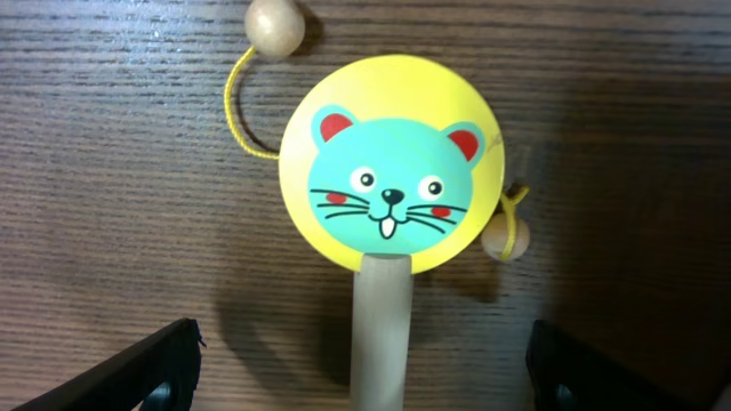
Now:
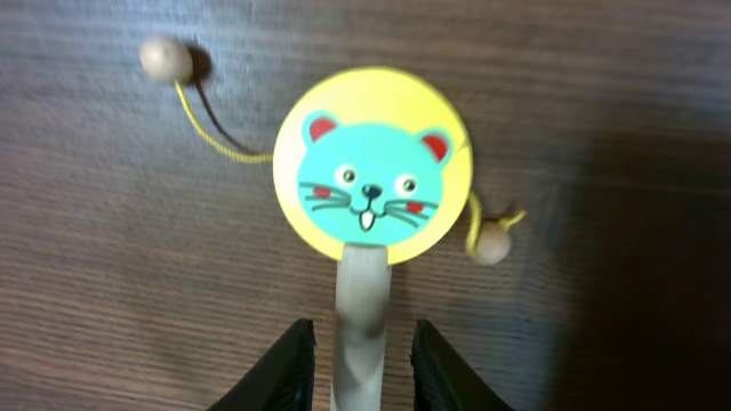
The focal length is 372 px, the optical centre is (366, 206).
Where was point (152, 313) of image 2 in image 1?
[94, 320]
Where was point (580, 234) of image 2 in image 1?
[557, 199]
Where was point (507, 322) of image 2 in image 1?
[483, 299]
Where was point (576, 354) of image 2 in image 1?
[557, 326]
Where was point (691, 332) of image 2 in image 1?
[677, 293]
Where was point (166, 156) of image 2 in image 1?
[77, 146]
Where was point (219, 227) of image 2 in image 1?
[153, 222]
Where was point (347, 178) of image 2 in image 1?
moved
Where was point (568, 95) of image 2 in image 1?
[536, 39]
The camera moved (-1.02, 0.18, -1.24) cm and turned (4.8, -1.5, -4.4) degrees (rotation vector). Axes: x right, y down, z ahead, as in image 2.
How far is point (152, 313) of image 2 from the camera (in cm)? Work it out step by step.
Same point in image 1: (94, 320)
Lens distortion: small
Corrected for the turn = (94, 320) rotated by (-4.8, 1.5, 4.4) degrees = (92, 331)
Parallax in x = 92 - 152 = -60 px
Pixels from centre = 92 - 366 = -274 px
Depth = (focal length * move right - pixels from centre * move ahead) / parallax = (372 * (-1.02) - (-274) * (-1.24)) / (-60) = (-379.44 - 339.76) / (-60) = -719.2 / (-60) = 12.0 cm
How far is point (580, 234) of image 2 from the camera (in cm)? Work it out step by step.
Same point in image 1: (557, 199)
Lens distortion: small
Corrected for the turn = (557, 199) rotated by (-4.8, 1.5, 4.4) degrees = (569, 246)
Parallax in y = 246 - 234 = 12 px
Pixels from centre = 246 - 206 = 40 px
Depth = (focal length * move down - pixels from centre * move ahead) / parallax = (372 * 0.18 - 40 * (-1.24)) / 12 = (66.96 - (-49.6)) / 12 = 116.56 / 12 = 9.7 cm
